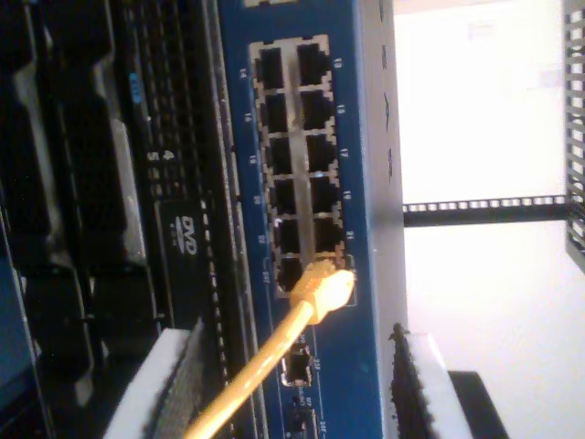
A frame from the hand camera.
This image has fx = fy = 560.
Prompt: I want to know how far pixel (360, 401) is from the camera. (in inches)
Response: 7.9in.

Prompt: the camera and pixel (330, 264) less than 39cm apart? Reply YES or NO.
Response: YES.

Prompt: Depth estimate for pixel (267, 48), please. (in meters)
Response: 0.178m.

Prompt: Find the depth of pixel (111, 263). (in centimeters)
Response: 19.2cm.

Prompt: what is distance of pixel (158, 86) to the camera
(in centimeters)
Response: 17.6cm.

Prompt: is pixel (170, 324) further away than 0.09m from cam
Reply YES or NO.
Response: YES.

